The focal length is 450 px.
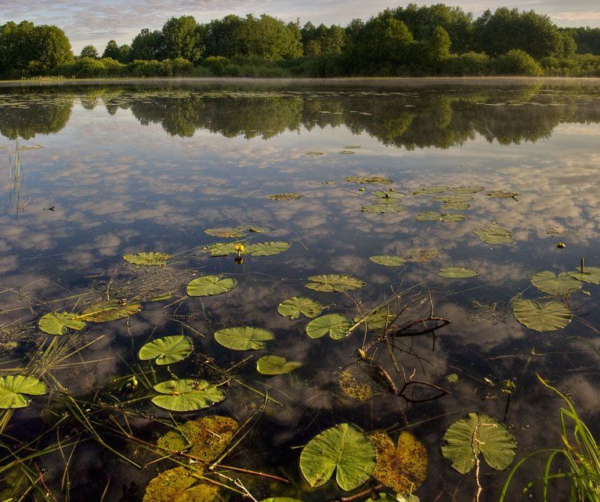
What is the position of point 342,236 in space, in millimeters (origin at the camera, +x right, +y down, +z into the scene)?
(368, -124, 3868)

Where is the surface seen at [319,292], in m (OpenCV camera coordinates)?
(0.13, 0.27, 2.99)

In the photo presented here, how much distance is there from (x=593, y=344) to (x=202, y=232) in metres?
3.02

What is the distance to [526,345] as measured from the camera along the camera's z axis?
2372 millimetres

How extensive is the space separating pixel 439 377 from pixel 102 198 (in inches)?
169

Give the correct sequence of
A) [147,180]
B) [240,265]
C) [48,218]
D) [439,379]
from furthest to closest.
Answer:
[147,180], [48,218], [240,265], [439,379]

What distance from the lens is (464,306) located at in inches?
109

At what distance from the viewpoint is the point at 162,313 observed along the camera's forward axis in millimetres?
2785

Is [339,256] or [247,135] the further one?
[247,135]

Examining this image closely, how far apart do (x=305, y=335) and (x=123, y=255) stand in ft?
5.92

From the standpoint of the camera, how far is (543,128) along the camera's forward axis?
953 cm

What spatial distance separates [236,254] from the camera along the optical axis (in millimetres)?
3583

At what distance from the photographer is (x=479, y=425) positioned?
186 cm

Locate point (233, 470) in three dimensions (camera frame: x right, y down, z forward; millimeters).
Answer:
(-240, 793, 1703)

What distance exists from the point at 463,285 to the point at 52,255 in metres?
3.08

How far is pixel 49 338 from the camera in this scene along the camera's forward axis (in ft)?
8.43

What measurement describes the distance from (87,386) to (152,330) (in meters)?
0.49

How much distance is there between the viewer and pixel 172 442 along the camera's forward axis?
186 cm

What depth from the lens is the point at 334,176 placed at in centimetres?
596

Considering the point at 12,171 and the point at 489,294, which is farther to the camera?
the point at 12,171

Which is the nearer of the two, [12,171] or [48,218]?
[48,218]

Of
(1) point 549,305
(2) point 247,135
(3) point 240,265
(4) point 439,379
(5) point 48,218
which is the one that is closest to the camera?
(4) point 439,379

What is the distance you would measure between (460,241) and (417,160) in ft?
11.3
